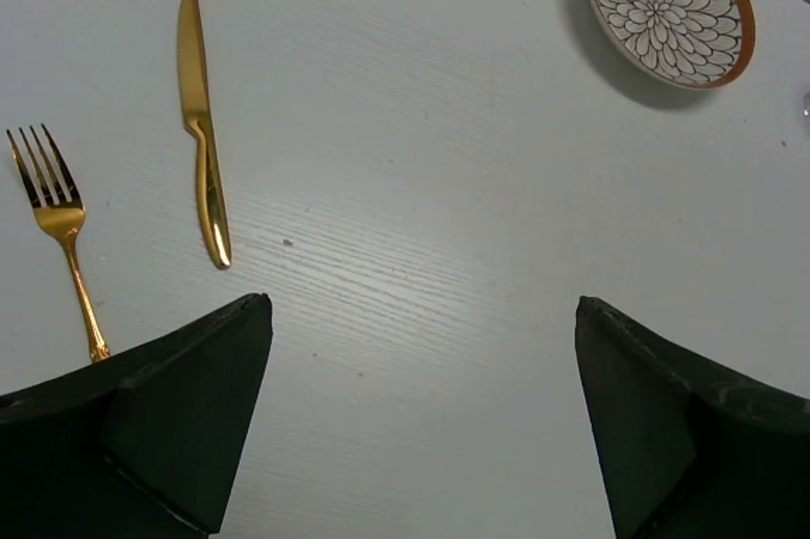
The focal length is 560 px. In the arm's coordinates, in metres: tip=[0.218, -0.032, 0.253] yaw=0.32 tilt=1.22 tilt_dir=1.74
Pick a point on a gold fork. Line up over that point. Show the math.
Gold fork: pixel (61, 216)
Going straight down, the gripper lands at: (298, 372)
Gap right in the picture ~ -0.152 m
Gap up in the picture ~ 0.090 m
Picture right, in the arm's axes = (cos(yaw), sin(yaw)) = (cos(0.32), sin(0.32)) = (0.949, 0.315)
Picture up, in the arm's axes = (-sin(yaw), cos(yaw)) = (-0.315, 0.949)
Move = gap right * picture right + gap up * picture up = -0.152 * (0.949, 0.315) + 0.090 * (-0.315, 0.949) = (-0.173, 0.038) m
New position = tip + move = (0.218, -0.032) + (-0.173, 0.038) = (0.045, 0.006) m
Length of the move = sqrt((-0.173)**2 + 0.038**2) = 0.177 m
Already lined up (within 0.02 m)? 0.177 >= 0.02, so no
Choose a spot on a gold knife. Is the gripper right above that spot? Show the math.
Gold knife: pixel (192, 54)
Going straight down, the gripper lands at: (298, 372)
Gap right in the picture ~ -0.092 m
Gap up in the picture ~ 0.217 m
Picture right, in the arm's axes = (cos(yaw), sin(yaw)) = (cos(0.32), sin(0.32)) = (0.949, 0.315)
Picture up, in the arm's axes = (-sin(yaw), cos(yaw)) = (-0.315, 0.949)
Move = gap right * picture right + gap up * picture up = -0.092 * (0.949, 0.315) + 0.217 * (-0.315, 0.949) = (-0.156, 0.177) m
New position = tip + move = (0.218, -0.032) + (-0.156, 0.177) = (0.062, 0.145) m
Length of the move = sqrt((-0.156)**2 + 0.177**2) = 0.236 m
Lined up (within 0.02 m)? 0.236 >= 0.02, so no
